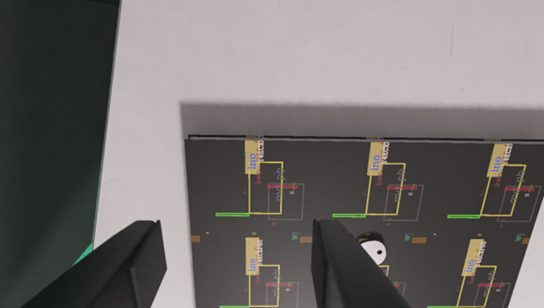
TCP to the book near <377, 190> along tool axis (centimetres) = 11.6
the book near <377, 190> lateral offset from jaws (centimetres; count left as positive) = -8.1
